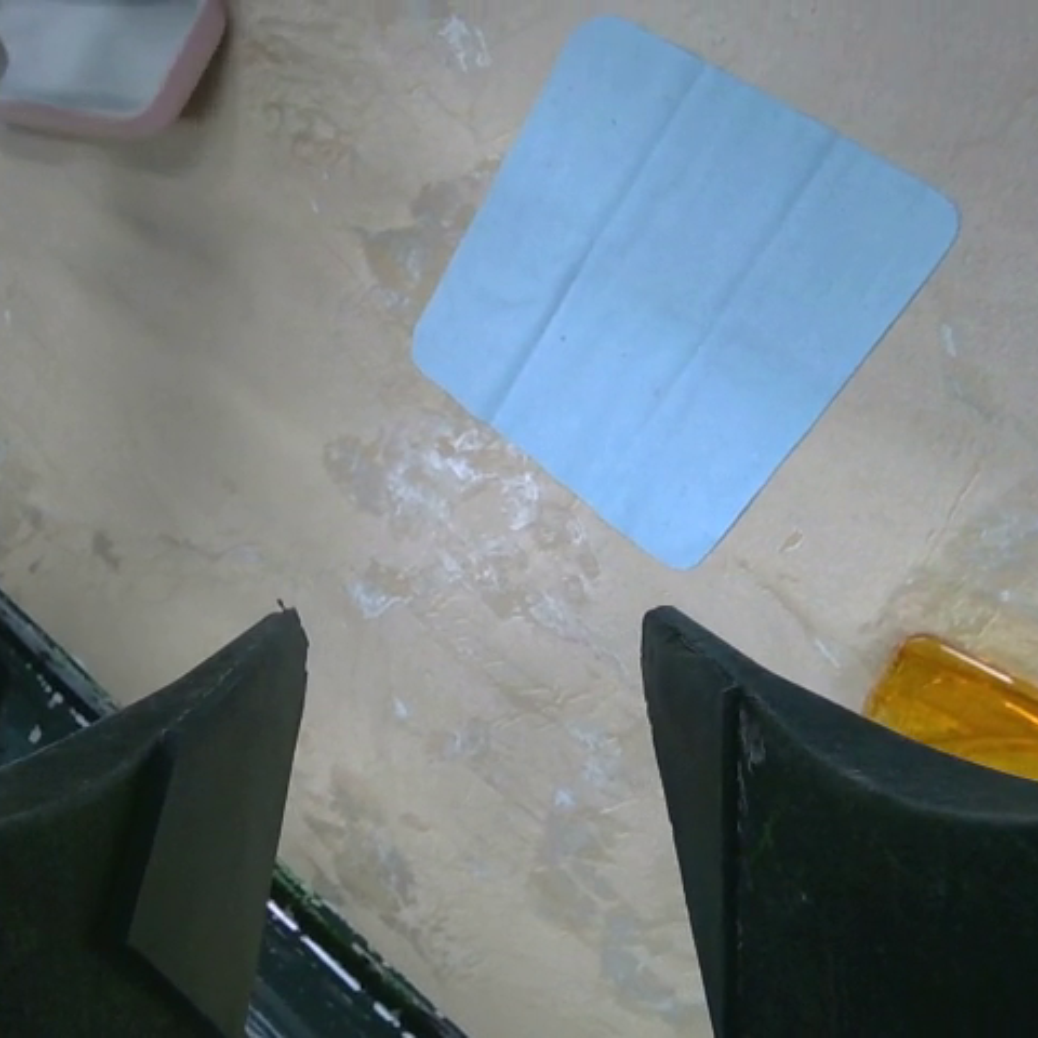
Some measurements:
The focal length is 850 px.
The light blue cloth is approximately 13.8 cm in width.
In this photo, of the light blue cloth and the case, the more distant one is the case.
